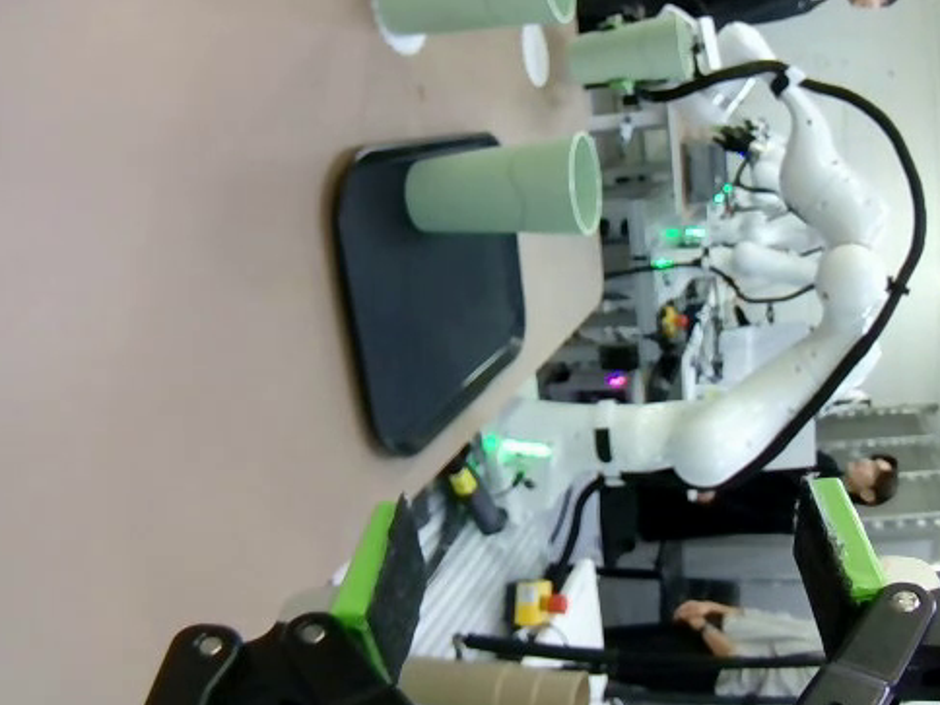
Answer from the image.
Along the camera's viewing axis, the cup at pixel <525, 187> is 57 centimetres out.
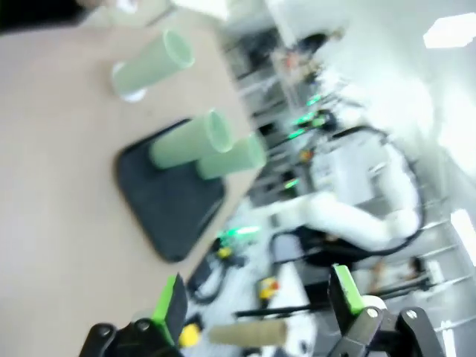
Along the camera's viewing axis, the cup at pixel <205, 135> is 49 centimetres out.
